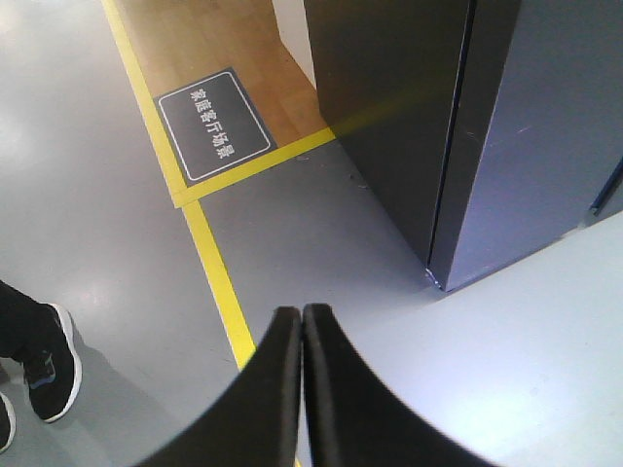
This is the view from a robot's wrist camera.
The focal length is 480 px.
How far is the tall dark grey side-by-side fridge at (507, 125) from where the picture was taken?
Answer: 65.2 cm.
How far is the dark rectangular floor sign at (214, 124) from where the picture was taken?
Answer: 152.6 cm.
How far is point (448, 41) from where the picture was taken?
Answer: 61.8 cm.
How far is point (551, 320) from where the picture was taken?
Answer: 105.2 cm.
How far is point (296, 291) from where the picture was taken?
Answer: 119.1 cm.
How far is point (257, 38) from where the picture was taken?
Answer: 169.5 cm.
